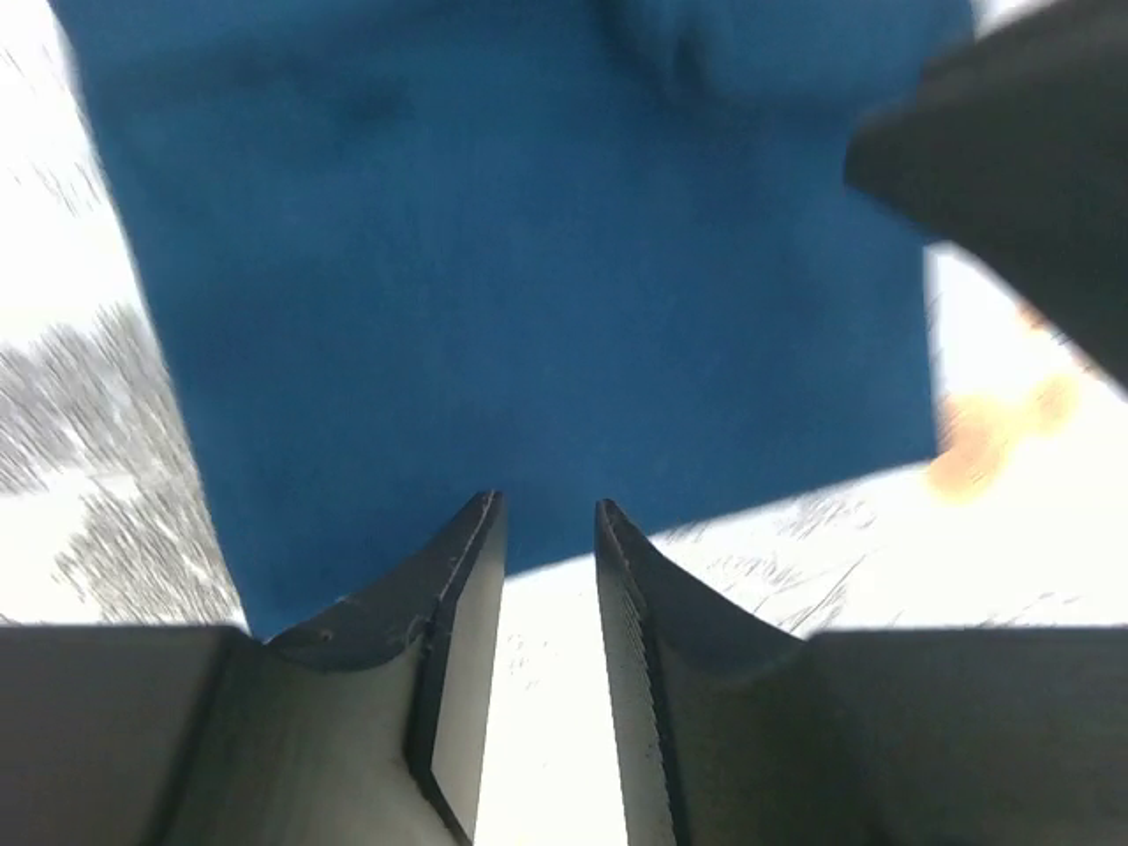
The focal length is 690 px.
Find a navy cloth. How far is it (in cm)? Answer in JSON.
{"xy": [547, 251], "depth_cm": 18.0}
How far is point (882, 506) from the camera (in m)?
0.243
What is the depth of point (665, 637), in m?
0.075
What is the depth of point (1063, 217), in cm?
9.4
